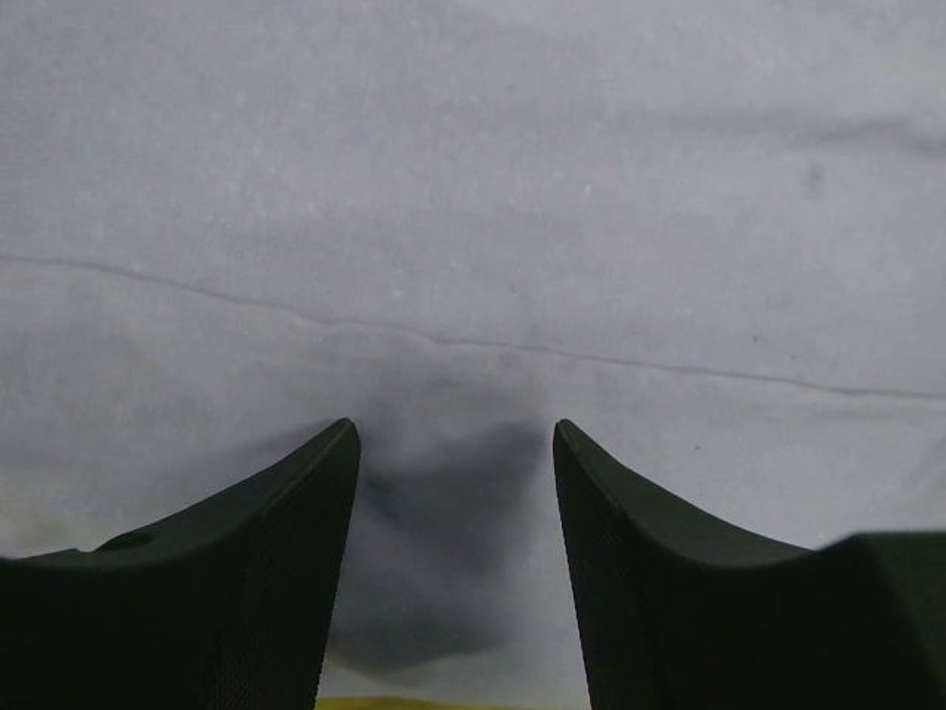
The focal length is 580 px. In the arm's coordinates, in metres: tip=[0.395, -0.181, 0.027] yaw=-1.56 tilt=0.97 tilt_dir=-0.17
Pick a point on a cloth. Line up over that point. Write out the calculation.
Cloth: pixel (454, 225)
Where the gripper would land: (444, 433)
Offset right in the image ≈ 0.003 m
Offset up in the image ≈ 0.058 m
Image right, in the arm's axes = (cos(yaw), sin(yaw)) = (cos(-1.56), sin(-1.56)) = (0.011, -1.000)
Image up, in the arm's axes = (-sin(yaw), cos(yaw)) = (1.000, 0.011)
Move = offset right * image right + offset up * image up = 0.003 * (0.011, -1.000) + 0.058 * (1.000, 0.011) = (0.058, -0.002) m
Target = tip + move = (0.395, -0.181) + (0.058, -0.002) = (0.453, -0.183) m
Distance to move = sqrt(0.058^2 + (-0.002)^2) = 0.058 m
Already lined up (within 0.02 m)? 0.058 >= 0.02, so no
